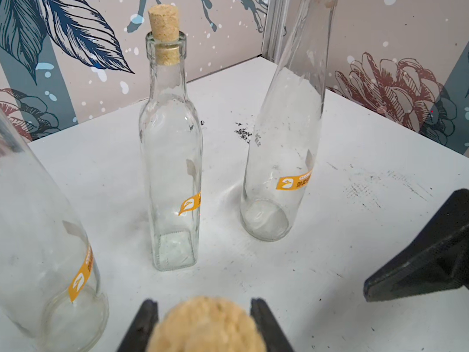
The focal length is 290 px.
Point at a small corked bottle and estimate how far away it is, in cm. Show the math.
Pixel: (170, 127)
Endpoints: (140, 139), (201, 133)
Apparent size = sqrt((201 - 140)**2 + (139 - 133)**2) = 61 px
Actual size ~ 5.2 cm
Depth = focal length * actual size / apparent size = 290 * 5.2 / 61 = 24.7 cm
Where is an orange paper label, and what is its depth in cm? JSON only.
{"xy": [191, 204], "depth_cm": 28.5}
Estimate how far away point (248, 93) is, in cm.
67.7
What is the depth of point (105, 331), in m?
0.305
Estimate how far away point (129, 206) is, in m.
0.425
